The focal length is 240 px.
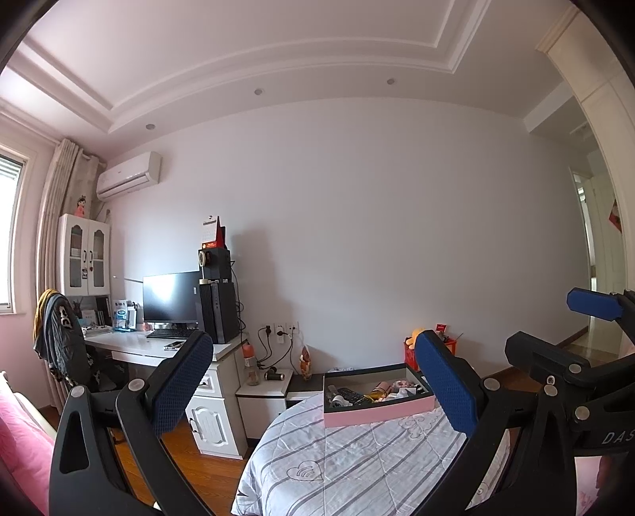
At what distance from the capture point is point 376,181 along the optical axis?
171.8 cm

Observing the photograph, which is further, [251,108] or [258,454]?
[251,108]

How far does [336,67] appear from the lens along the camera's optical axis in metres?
1.407

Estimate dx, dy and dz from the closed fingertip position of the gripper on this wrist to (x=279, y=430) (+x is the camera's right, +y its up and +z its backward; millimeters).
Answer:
(-77, -376, -358)

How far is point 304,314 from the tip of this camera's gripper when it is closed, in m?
1.557

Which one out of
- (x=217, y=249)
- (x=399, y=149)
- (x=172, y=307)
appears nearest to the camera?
(x=217, y=249)

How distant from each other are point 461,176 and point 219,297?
2048 millimetres

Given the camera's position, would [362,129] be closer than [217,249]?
No

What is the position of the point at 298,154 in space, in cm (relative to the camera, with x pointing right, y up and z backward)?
(-10.5, 82.9, -177.3)

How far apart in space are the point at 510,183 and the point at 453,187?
73.1cm

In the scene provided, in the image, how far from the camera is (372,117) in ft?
5.810

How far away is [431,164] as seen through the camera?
1.708m

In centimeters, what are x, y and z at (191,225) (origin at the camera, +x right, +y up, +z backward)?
(-96.2, 28.6, -177.2)

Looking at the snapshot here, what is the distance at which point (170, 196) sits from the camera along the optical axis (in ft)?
5.955

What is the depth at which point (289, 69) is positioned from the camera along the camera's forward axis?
1402 mm

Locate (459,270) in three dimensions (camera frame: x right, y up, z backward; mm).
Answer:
(1126, -66, -1617)

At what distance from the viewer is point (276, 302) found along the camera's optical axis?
167.0cm

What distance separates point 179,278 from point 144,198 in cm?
97.8

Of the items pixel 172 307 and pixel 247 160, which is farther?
pixel 247 160

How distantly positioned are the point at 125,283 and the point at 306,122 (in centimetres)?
216.1

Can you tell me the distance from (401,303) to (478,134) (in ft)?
5.870

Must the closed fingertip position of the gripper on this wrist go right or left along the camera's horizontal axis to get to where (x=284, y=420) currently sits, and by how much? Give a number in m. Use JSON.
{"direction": "left", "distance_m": 0.071}

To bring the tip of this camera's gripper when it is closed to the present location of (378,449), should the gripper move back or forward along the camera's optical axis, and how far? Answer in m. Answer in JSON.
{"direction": "forward", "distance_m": 0.249}

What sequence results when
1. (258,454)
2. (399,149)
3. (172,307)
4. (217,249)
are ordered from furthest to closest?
(399,149), (172,307), (217,249), (258,454)

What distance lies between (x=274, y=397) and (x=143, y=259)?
1591 millimetres

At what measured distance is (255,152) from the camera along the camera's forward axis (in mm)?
1798

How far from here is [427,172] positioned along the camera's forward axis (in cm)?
170.4
